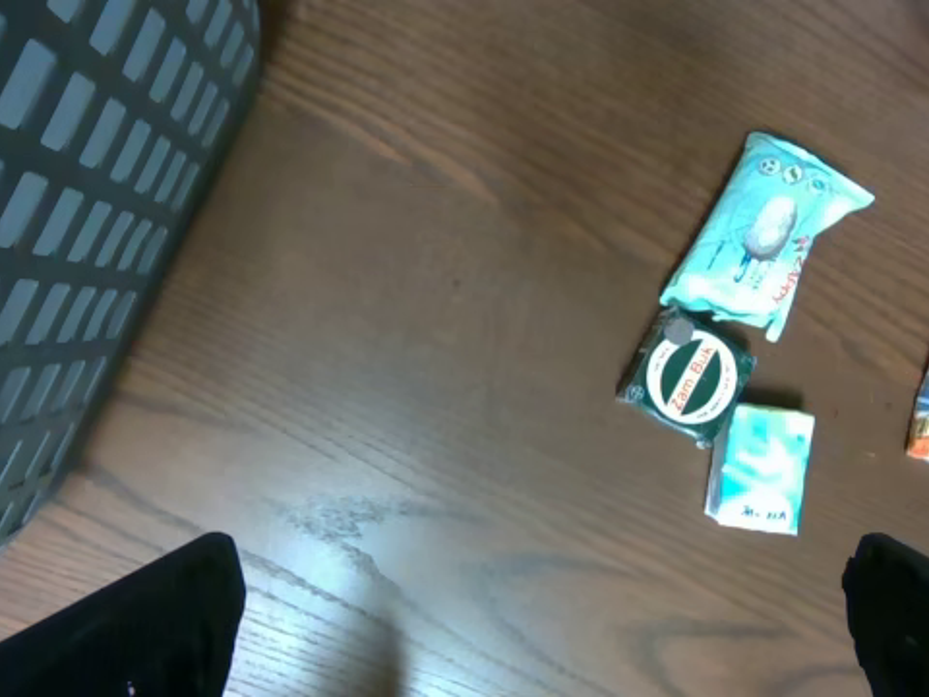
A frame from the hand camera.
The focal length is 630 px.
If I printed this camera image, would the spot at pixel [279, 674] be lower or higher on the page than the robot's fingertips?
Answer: lower
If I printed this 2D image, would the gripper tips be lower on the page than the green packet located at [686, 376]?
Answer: yes
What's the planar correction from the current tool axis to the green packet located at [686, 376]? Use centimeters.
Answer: 8.8 centimeters right; 10.8 centimeters down
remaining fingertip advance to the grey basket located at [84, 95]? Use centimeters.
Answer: 15.8 centimeters
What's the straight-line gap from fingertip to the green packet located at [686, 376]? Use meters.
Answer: 0.296 meters
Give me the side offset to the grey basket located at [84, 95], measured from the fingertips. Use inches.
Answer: 6.1 inches left
